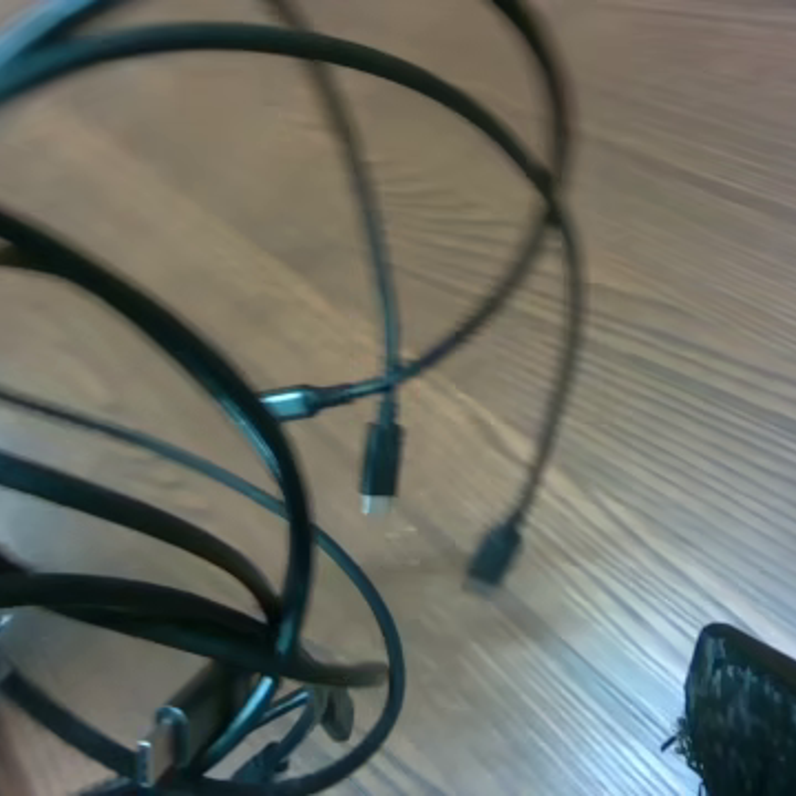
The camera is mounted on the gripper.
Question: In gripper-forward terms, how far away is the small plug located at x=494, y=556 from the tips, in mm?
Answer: Roughly 247 millimetres.

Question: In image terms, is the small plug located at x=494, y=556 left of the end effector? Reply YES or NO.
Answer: NO.

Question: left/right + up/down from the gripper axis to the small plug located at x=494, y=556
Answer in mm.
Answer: Right: 80 millimetres, down: 170 millimetres.

